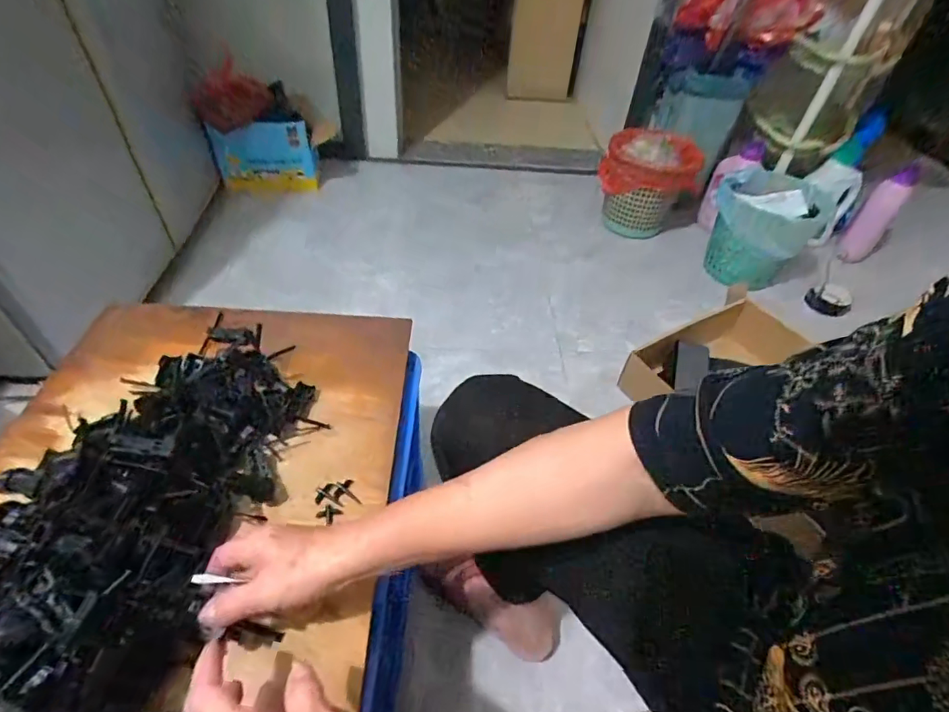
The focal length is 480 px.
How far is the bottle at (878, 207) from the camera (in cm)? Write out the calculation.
Opposite edges: (911, 165), (845, 263)
True size ~ 33.0 cm
Apparent size = sqrt((911 - 845)**2 + (263 - 165)**2) = 118 px
Distance from the camera = focal length * true size / apparent size = 480 * 33.0 / 118 = 134.2 cm
